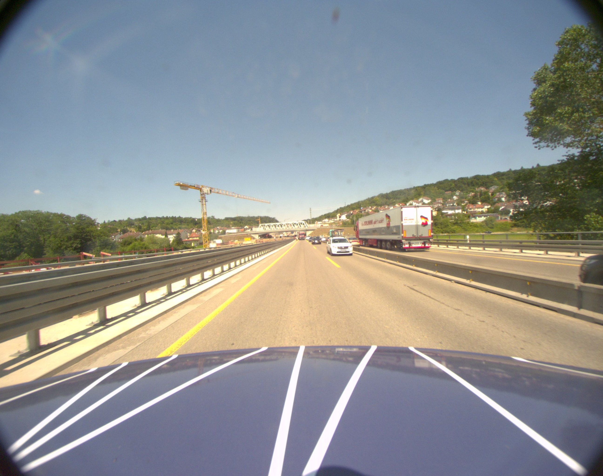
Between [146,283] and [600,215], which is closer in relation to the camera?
[146,283]

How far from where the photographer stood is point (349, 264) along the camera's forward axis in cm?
1246

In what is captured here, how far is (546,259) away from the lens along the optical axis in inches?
440

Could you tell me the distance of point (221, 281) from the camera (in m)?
8.32

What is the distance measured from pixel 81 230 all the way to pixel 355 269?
92.8 m

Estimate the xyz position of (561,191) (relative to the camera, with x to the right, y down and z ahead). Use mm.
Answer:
(22765, -4274, 18656)

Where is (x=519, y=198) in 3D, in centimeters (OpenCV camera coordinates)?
(2118, -411, 2065)

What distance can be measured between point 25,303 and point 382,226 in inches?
885

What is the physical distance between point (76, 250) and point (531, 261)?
315 feet

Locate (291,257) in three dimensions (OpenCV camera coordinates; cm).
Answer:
(-98, 145, 1788)

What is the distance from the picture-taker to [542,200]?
2035 cm

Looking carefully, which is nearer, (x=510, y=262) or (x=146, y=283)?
(x=146, y=283)

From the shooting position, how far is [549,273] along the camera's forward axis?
25.8 ft

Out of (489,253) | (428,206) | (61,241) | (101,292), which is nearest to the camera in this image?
(101,292)

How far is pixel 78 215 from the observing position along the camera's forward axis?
2718 inches

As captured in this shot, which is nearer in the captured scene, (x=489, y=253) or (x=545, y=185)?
(x=489, y=253)

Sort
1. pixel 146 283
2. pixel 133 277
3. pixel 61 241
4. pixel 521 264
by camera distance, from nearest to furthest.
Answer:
pixel 133 277 < pixel 146 283 < pixel 521 264 < pixel 61 241

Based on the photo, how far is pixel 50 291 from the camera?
2.97m

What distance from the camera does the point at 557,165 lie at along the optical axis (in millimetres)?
22212

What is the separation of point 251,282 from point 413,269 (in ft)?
21.7

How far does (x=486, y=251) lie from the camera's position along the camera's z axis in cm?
1568

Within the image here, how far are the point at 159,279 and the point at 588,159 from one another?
3454 cm

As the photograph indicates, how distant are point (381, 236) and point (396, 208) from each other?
4621mm
